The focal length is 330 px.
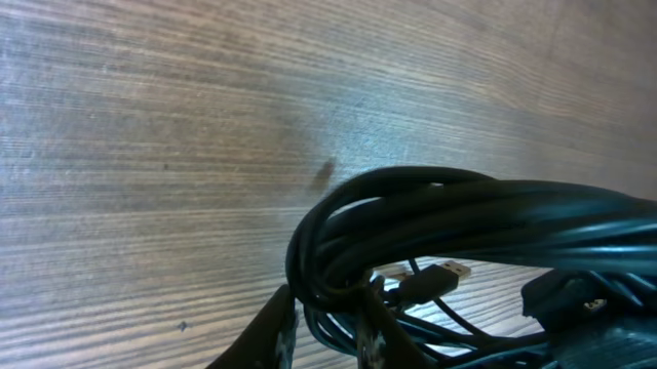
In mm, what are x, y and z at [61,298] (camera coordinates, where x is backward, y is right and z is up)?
(-152, -124, -52)

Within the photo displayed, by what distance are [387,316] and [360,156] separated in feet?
0.49

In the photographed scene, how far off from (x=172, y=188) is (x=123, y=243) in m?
0.04

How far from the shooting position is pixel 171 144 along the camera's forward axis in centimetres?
16.0

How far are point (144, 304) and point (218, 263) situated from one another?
41mm

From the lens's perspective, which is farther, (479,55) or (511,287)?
(511,287)

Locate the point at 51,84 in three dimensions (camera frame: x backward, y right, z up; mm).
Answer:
(-134, -113, 41)

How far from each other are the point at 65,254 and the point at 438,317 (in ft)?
0.92

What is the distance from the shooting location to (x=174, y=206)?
167mm

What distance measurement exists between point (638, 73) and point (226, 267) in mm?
493

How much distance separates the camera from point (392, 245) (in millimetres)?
101

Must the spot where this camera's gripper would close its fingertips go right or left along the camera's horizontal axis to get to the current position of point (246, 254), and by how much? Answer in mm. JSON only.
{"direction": "left", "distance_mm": 47}

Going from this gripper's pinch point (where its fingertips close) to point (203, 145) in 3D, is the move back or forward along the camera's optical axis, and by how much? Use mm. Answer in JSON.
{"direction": "forward", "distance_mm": 72}

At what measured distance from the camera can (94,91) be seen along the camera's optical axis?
141 mm

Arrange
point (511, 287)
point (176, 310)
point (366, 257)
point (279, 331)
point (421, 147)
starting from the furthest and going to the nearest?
point (511, 287) → point (421, 147) → point (176, 310) → point (366, 257) → point (279, 331)

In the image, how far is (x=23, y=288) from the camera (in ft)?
0.47

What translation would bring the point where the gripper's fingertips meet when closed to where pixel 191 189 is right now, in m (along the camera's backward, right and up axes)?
(-0.074, -0.069, 0.032)

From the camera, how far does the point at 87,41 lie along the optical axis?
0.14 metres

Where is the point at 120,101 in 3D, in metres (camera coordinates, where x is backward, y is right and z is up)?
(-0.146, -0.092, 0.037)

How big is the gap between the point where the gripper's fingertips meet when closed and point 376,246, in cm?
2.3

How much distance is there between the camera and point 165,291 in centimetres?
17.5

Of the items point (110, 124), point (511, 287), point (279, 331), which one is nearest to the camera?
point (279, 331)

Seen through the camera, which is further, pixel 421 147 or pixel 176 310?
pixel 421 147

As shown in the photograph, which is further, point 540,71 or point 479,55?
point 540,71

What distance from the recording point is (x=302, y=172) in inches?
7.82

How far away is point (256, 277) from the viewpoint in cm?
19.9

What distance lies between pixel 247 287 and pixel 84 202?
0.10 meters
